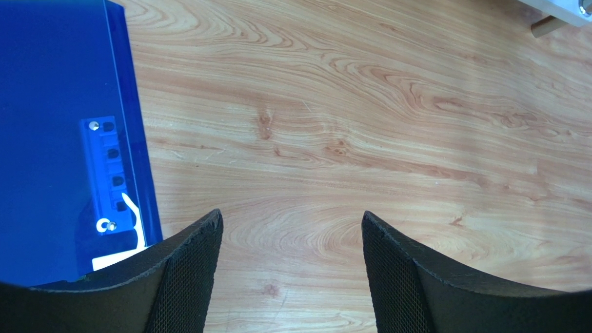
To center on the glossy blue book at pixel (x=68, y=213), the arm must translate left.
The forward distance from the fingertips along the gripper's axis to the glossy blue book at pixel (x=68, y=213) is 5.9 centimetres.
